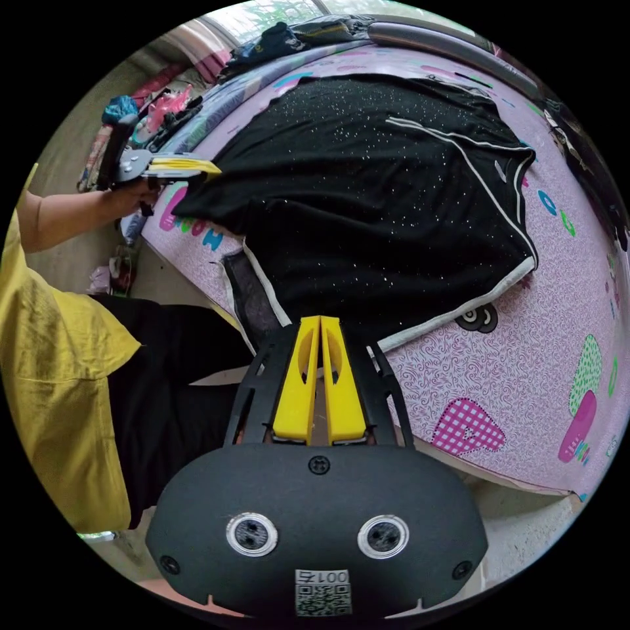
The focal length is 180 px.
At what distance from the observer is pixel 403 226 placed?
0.463ft

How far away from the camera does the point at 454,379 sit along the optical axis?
0.410 feet

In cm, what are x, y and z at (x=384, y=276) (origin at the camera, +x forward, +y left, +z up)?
(14.8, -6.0, 3.7)

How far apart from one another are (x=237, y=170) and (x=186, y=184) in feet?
0.69

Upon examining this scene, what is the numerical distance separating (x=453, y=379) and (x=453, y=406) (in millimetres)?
24

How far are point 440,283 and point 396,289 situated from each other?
3.9 centimetres

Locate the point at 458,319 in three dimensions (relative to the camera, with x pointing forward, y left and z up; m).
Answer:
(0.129, -0.124, 0.001)

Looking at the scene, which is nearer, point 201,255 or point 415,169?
point 415,169

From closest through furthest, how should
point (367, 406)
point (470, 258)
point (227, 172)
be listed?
point (367, 406)
point (470, 258)
point (227, 172)

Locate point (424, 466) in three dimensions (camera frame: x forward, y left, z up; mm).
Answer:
(39, -34, -44)

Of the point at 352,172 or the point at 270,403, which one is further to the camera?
the point at 352,172

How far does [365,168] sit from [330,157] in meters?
0.05

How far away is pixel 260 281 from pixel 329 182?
13.2cm

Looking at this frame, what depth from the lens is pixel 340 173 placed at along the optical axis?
0.17 m

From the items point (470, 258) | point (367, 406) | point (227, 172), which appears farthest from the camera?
point (227, 172)

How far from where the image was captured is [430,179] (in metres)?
0.13

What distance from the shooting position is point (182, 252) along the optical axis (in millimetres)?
250

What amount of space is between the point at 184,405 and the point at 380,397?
268 millimetres

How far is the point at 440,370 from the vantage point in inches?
5.13

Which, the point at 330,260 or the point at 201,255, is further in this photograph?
the point at 201,255

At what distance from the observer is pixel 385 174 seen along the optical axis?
5.83 inches

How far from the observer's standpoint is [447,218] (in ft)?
0.42

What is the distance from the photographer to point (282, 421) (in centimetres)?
6.2
